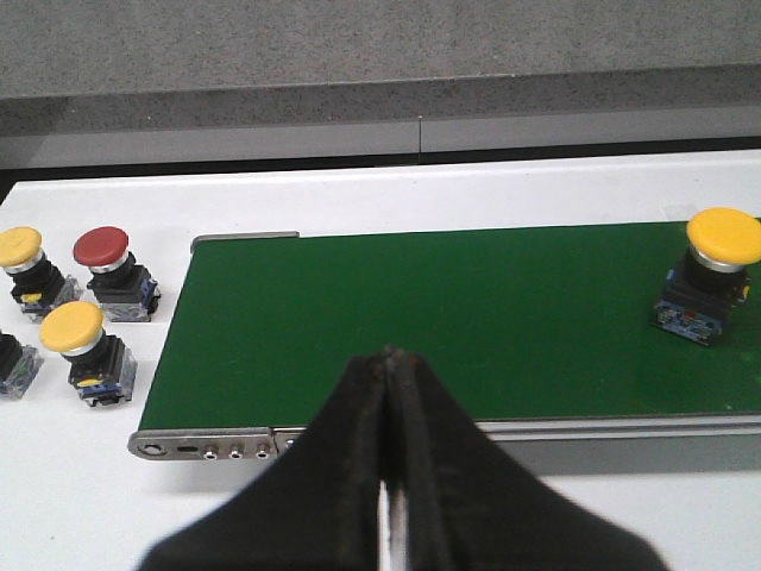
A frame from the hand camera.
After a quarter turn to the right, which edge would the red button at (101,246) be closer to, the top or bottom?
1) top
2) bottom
1)
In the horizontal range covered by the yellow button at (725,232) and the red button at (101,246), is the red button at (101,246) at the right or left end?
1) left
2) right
1)
